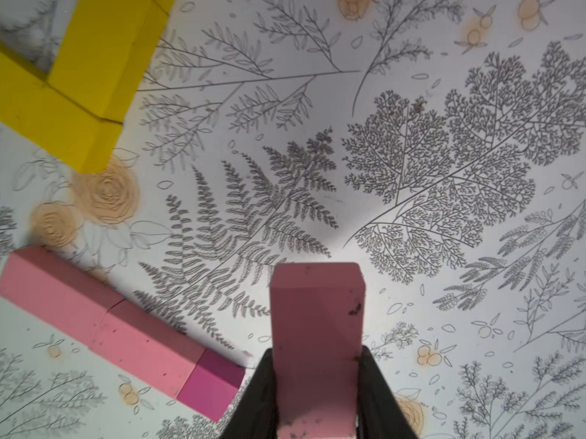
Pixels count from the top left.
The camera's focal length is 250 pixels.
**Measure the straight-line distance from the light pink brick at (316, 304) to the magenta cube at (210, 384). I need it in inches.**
4.9

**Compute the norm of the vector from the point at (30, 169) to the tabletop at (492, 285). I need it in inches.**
11.5

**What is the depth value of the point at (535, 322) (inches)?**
5.8

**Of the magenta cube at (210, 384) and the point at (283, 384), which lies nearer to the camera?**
point at (283, 384)

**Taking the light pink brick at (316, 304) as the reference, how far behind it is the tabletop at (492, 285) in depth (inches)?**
2.9

